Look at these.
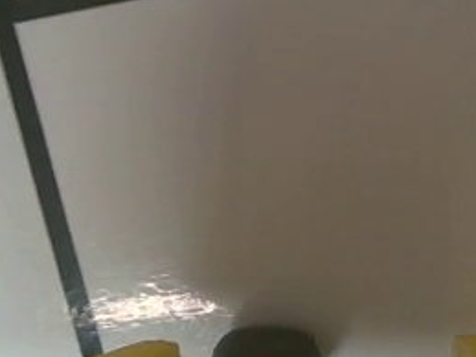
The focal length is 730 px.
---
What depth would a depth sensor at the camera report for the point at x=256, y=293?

Approximately 0.112 m

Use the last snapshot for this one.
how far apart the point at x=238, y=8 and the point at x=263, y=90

Approximately 0.012 m

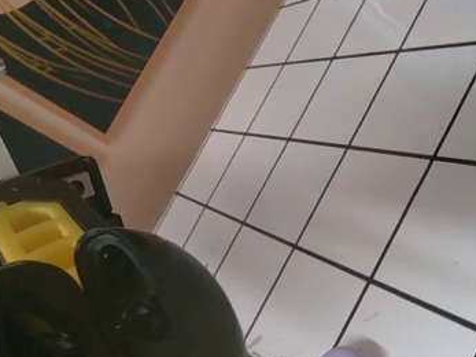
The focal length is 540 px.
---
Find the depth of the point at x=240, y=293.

Approximately 0.507 m

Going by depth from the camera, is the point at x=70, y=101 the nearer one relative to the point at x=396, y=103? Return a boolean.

False

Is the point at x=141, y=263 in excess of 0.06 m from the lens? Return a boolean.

True

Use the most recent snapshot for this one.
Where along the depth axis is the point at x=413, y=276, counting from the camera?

Approximately 0.358 m

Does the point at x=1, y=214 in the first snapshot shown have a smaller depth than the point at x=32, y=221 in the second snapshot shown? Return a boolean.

True

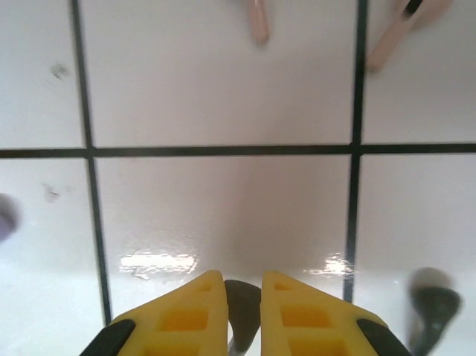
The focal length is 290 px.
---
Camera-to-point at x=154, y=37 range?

Approximately 0.103 m

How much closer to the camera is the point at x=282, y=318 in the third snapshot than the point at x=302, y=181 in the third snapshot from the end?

0.039 m

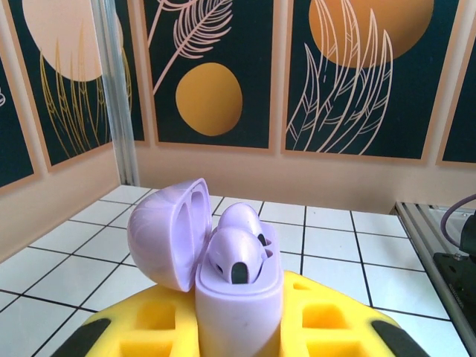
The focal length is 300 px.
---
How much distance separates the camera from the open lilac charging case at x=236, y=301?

Approximately 0.058 m

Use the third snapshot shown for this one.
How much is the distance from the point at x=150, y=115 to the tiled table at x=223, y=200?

Approximately 0.042 m

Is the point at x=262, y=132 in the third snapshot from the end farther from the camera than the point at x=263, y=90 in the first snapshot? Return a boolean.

True

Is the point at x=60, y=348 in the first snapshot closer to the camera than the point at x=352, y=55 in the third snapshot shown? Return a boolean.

False

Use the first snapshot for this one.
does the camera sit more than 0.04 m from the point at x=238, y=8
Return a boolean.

True

